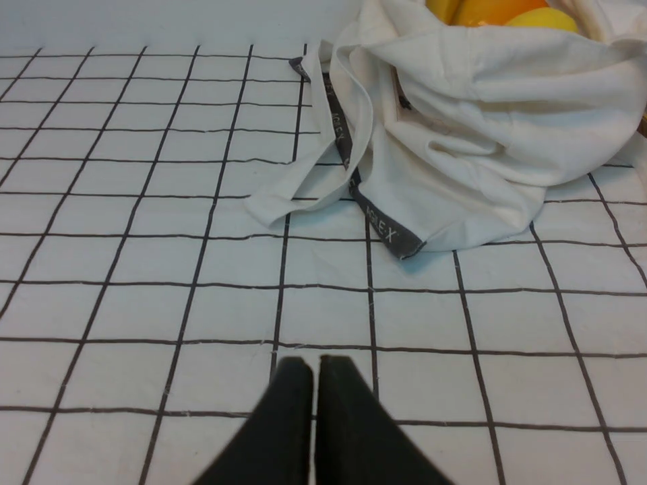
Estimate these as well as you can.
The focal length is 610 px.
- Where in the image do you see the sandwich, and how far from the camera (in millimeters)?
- This image doesn't seem to have a sandwich in it.
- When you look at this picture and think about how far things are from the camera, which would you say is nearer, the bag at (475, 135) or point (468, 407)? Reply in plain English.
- The nearer one is point (468, 407).
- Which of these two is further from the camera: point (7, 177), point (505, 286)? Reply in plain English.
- That's point (7, 177).
